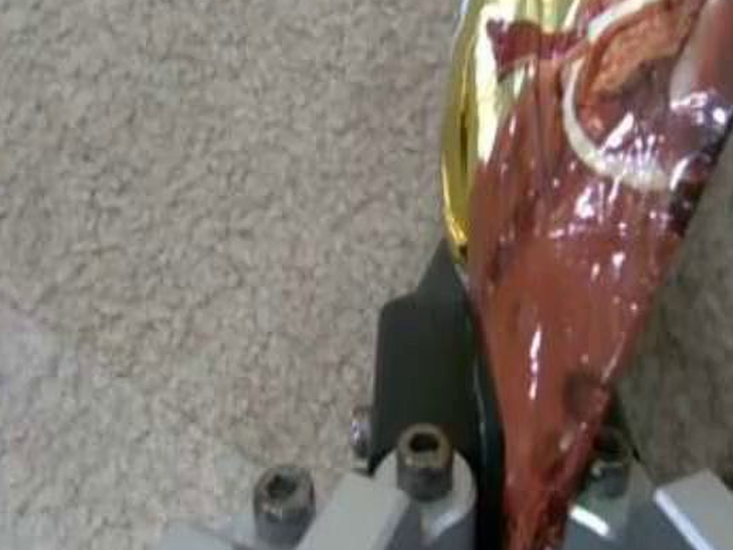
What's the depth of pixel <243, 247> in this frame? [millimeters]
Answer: ~126mm
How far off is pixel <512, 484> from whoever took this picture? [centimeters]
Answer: ~9.6cm
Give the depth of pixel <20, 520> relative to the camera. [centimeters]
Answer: ~12.6cm
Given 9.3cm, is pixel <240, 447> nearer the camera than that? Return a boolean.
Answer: False
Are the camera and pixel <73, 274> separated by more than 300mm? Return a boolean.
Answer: False
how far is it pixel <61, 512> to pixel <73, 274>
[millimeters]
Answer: ~33mm
